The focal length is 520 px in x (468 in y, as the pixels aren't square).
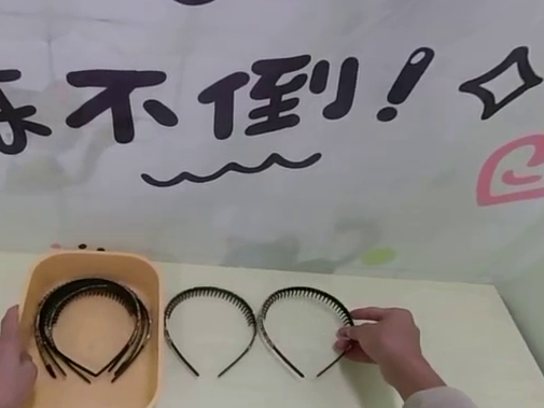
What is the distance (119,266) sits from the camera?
2.049 ft

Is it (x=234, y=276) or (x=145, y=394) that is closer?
(x=145, y=394)

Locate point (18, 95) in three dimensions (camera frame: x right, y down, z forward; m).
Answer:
(-0.244, -0.118, 0.474)

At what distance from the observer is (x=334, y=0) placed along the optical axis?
47.1 centimetres

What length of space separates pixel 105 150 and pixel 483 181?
437 mm

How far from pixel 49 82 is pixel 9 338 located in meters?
0.288

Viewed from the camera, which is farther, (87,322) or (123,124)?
(87,322)

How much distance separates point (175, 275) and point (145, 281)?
8.2cm

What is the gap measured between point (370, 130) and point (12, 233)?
46.3 cm

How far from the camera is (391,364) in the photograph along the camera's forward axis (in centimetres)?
55.8

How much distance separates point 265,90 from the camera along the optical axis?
520mm

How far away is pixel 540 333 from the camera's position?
74.4cm

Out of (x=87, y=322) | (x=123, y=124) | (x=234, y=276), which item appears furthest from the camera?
(x=234, y=276)

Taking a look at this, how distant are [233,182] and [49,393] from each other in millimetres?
344

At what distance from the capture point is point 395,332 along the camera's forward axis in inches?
22.87

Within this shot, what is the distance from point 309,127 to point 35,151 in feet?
0.976

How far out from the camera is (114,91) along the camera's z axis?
494mm

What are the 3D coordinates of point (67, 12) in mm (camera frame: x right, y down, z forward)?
(-172, -179, 427)

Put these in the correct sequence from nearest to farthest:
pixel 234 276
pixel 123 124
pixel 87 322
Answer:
pixel 123 124 < pixel 87 322 < pixel 234 276

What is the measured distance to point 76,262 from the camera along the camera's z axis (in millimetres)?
611

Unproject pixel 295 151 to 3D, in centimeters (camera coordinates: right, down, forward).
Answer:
(2.3, -6.4, 60.1)

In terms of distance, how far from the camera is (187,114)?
1.730ft

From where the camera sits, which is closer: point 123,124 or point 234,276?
point 123,124
